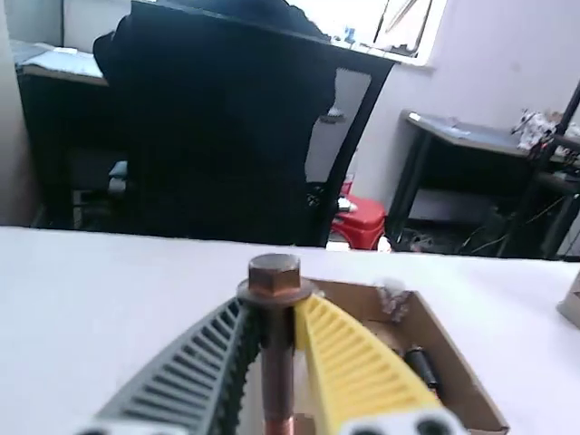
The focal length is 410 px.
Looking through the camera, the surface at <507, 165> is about 217 centimeters away.
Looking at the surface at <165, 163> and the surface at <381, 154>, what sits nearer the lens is the surface at <165, 163>.
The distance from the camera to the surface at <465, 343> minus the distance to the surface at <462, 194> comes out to -181 centimeters.
